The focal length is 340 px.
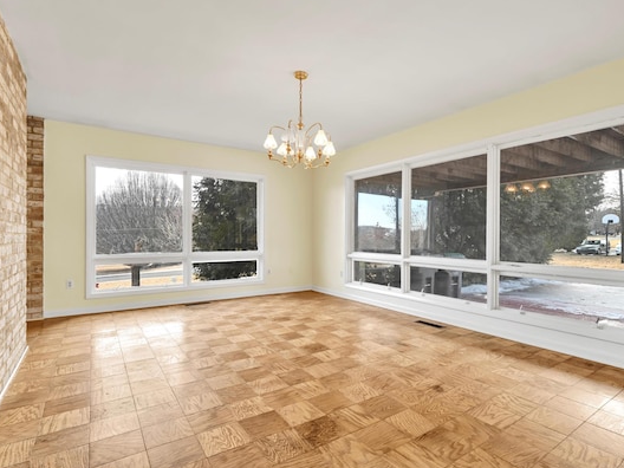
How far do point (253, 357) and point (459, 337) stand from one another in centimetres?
224

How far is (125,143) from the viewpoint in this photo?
5242 millimetres

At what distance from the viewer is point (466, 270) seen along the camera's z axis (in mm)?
4142

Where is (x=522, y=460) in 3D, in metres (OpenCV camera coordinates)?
(1.08, 1.16, 1.67)

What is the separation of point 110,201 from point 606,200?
612cm

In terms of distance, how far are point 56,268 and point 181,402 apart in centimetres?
357

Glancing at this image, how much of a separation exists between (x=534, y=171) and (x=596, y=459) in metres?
2.77

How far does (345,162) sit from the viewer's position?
6.08 m

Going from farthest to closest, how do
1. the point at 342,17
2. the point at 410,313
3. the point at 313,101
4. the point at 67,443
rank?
the point at 410,313, the point at 313,101, the point at 342,17, the point at 67,443

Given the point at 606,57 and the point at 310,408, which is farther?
the point at 606,57

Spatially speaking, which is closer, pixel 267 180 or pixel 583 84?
pixel 583 84

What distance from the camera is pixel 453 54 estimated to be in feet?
9.19

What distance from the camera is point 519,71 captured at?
10.00 ft

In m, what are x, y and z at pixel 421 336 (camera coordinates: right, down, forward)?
(1.24, 1.15, 3.73)

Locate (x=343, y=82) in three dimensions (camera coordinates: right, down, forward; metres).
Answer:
(0.32, -1.51, 3.36)

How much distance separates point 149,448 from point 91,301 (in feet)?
12.6

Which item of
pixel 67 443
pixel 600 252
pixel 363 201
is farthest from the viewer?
pixel 363 201

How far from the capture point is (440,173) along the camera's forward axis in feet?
15.0

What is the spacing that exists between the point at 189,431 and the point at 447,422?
1537 millimetres

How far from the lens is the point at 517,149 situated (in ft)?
12.1

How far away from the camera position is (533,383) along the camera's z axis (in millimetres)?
2524

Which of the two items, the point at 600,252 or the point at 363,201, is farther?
the point at 363,201

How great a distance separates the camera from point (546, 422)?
2004mm
